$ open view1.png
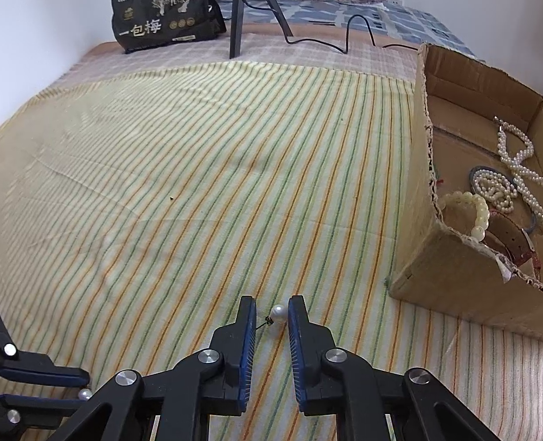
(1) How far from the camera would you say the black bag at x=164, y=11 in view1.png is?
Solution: Somewhere near 0.376 m.
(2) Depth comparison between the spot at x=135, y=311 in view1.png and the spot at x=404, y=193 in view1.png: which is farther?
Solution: My answer is the spot at x=404, y=193 in view1.png.
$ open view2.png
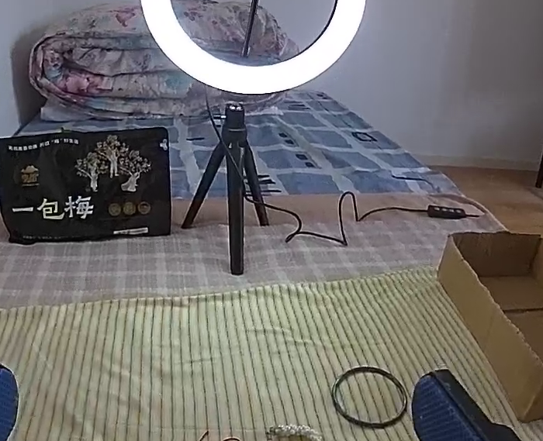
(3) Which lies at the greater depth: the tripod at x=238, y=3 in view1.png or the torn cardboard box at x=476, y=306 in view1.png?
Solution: It's the tripod.
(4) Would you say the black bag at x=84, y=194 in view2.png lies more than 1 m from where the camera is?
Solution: nope
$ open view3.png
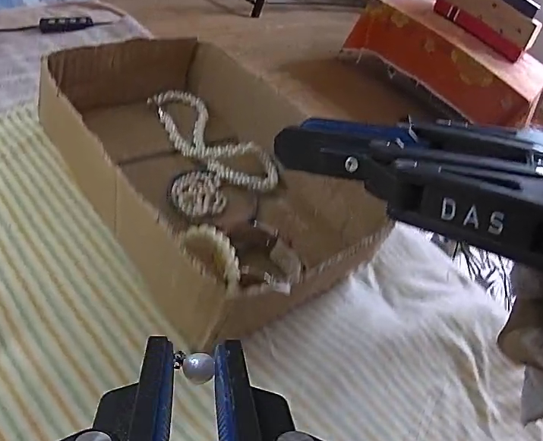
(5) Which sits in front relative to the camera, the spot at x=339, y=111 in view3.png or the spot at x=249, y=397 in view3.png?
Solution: The spot at x=249, y=397 in view3.png is the nearer one.
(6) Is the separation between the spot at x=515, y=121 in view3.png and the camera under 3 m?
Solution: yep
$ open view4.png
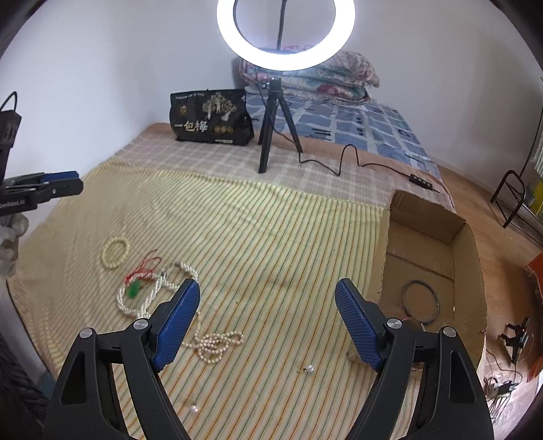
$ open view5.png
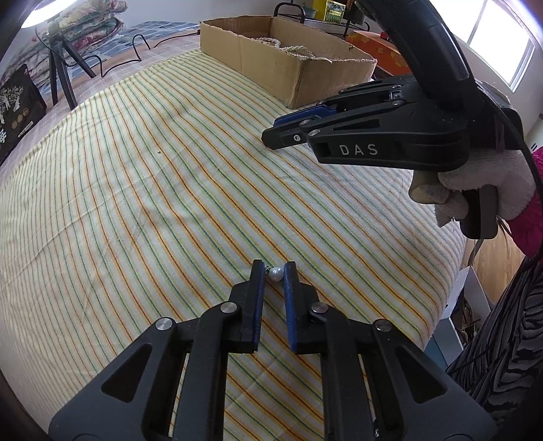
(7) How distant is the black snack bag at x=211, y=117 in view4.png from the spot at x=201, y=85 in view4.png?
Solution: Somewhere around 0.510 m.
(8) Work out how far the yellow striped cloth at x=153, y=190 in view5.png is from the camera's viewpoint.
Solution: Around 0.138 m.
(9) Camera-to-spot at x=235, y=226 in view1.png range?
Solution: Approximately 0.158 m.
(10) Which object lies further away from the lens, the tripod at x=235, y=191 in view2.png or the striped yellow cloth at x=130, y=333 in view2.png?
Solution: The tripod, by depth.
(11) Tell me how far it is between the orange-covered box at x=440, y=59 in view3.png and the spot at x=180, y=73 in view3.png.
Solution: About 1.328 m, straight-line.
